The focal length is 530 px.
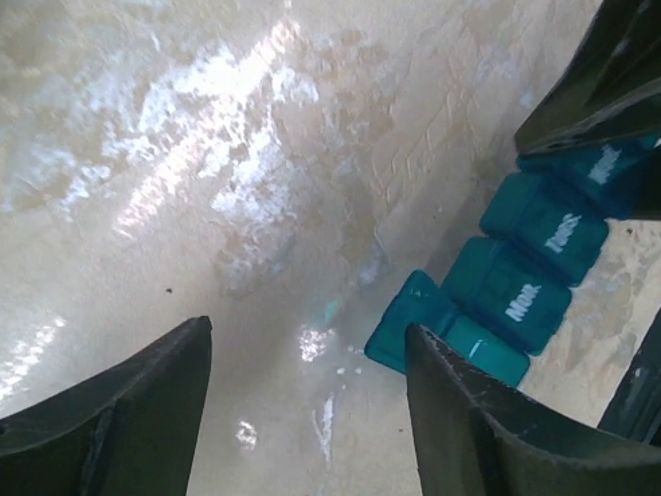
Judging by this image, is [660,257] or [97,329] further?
[660,257]

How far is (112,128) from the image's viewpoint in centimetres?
19.9

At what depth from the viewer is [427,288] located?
195mm

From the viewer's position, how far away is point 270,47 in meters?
0.22

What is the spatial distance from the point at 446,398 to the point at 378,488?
0.497ft

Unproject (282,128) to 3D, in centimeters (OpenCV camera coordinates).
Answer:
(-2.0, -4.9, 21.6)

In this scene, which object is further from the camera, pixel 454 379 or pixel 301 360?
pixel 301 360

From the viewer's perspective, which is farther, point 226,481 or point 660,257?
point 660,257

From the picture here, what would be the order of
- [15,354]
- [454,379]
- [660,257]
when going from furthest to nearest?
[660,257]
[15,354]
[454,379]

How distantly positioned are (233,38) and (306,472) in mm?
180

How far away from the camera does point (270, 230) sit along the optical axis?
0.702 ft

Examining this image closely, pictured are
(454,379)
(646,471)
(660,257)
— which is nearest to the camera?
(646,471)

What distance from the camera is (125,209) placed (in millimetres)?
200

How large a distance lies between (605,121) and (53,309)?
195mm

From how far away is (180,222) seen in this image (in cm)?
20.5

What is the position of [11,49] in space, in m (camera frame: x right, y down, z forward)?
(-0.117, -0.073, 0.190)

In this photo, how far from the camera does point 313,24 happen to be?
221mm

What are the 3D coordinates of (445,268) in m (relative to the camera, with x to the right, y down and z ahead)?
(0.051, 0.009, 0.234)

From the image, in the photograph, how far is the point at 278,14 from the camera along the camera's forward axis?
21.7 centimetres

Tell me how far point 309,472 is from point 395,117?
0.15 metres

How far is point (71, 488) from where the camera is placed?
2.68 inches

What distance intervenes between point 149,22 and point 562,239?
17.5cm

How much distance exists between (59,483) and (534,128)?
0.570 feet
